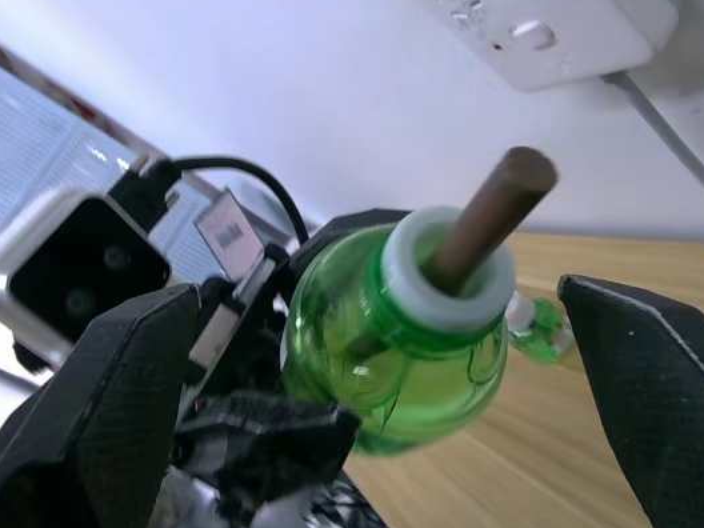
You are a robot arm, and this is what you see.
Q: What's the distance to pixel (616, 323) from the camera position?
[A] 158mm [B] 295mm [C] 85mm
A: C
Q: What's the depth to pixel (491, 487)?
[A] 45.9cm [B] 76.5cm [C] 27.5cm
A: A
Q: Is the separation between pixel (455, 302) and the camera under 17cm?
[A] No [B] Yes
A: B
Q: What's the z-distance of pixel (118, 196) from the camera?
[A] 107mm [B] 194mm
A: B
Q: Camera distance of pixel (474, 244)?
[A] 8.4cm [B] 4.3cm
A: A
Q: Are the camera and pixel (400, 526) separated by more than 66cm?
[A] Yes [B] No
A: B
